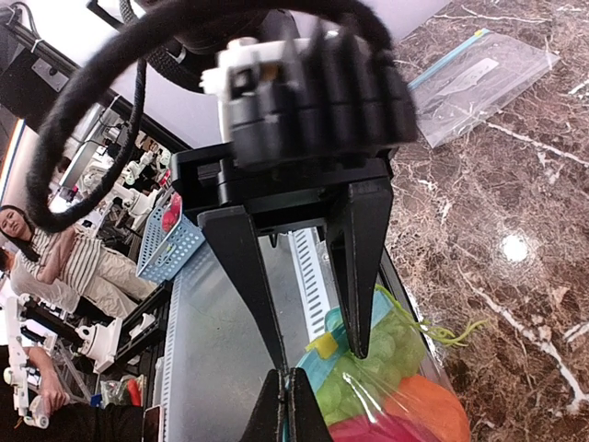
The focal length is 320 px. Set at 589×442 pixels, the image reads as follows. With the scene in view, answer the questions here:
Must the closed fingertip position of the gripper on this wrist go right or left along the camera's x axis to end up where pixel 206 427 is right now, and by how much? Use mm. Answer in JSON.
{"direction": "left", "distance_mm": 117}

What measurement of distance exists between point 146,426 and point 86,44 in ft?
2.677

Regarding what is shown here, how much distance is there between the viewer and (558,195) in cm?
21.8

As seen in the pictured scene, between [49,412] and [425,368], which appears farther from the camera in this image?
[49,412]

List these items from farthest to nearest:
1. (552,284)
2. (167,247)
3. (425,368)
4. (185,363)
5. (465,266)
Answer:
(167,247) > (185,363) > (465,266) > (425,368) > (552,284)

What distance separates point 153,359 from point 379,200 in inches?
27.06

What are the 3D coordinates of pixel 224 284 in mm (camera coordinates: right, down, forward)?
(-112, 115, 558)

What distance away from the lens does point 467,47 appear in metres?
0.401

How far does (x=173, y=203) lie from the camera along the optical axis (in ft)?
2.797

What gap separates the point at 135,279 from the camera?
73.79 inches

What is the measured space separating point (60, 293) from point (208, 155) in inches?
103.08

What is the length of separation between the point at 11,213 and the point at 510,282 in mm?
2231

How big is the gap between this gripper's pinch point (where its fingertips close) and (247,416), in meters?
0.328

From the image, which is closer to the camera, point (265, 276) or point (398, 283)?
point (265, 276)

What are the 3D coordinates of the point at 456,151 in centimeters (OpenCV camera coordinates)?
(20.8, -8.5, 33.8)

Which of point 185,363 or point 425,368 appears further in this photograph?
point 185,363

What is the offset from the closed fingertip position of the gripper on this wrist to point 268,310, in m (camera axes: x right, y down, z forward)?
(-0.007, -0.016, 0.030)

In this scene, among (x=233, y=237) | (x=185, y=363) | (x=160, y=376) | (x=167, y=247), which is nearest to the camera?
(x=233, y=237)

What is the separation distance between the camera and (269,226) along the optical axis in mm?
163

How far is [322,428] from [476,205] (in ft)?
0.984

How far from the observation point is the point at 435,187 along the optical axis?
0.337 meters

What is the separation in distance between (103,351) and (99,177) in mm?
732

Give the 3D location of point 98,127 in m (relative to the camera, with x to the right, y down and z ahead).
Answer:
(-0.563, -0.282, 0.802)

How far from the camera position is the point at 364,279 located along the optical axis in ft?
0.412

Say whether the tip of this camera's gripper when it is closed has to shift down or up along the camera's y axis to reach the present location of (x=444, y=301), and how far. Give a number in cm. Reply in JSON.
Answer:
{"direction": "down", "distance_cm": 2.3}

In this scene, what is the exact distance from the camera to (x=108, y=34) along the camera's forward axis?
1.750ft

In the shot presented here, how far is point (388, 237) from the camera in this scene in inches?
13.95
